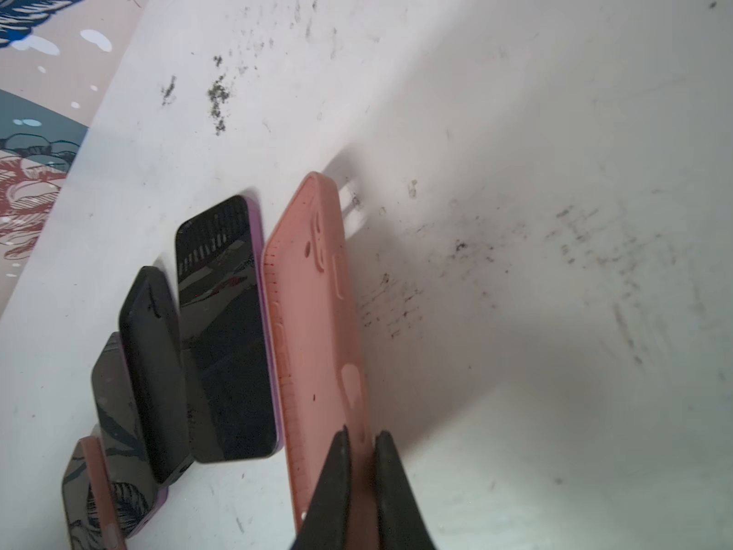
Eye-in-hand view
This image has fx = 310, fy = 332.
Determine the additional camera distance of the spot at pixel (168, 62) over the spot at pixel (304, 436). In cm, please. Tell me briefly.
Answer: It's 15.3 centimetres deeper.
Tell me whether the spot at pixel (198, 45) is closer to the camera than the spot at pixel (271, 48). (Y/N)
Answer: N
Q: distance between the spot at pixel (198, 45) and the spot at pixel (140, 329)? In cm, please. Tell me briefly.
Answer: The distance is about 23.6 centimetres.
